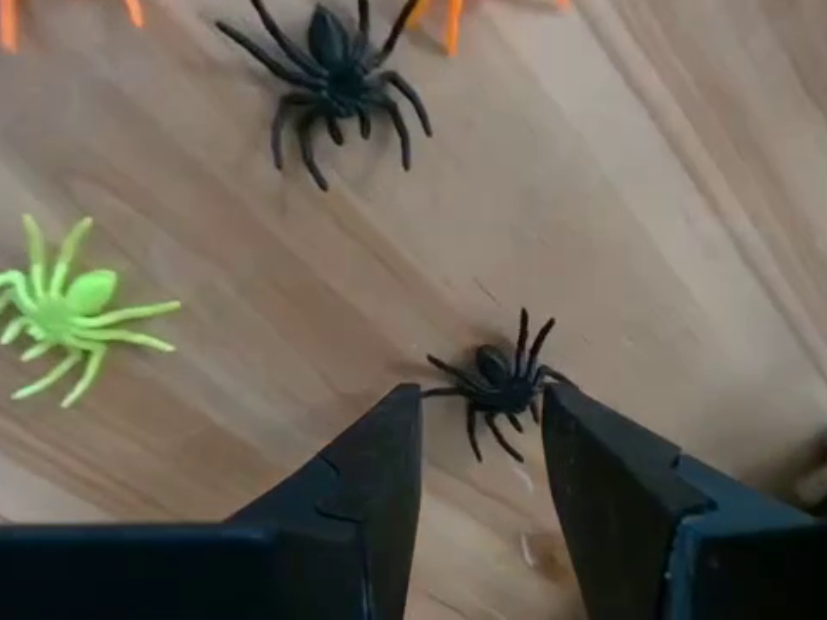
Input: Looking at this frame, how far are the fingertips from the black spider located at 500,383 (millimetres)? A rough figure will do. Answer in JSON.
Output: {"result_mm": 9}
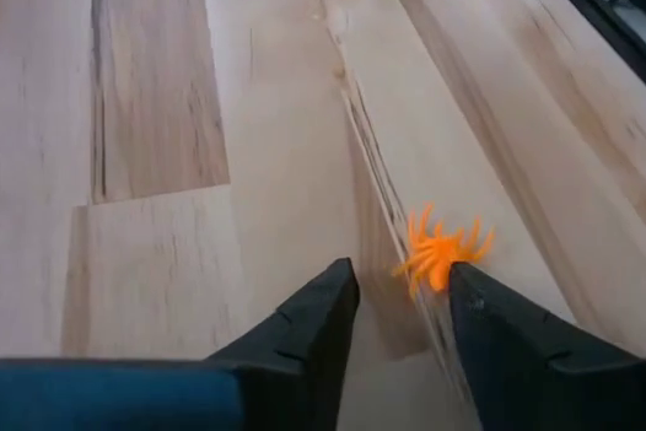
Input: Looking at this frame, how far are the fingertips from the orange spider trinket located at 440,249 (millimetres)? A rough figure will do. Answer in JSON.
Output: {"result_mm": 17}
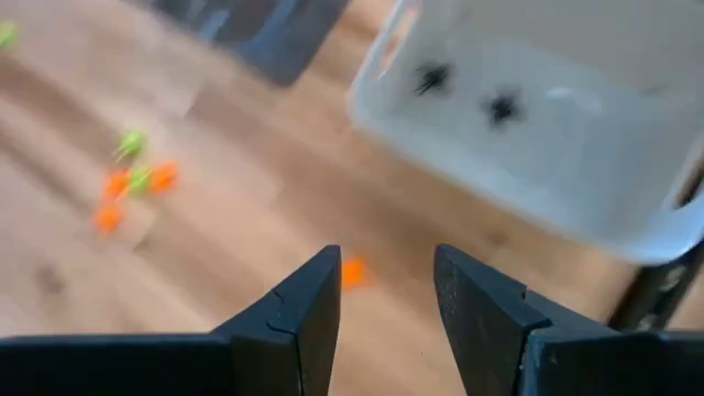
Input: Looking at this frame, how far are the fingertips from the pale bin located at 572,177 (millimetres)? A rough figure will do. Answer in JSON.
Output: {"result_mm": 215}
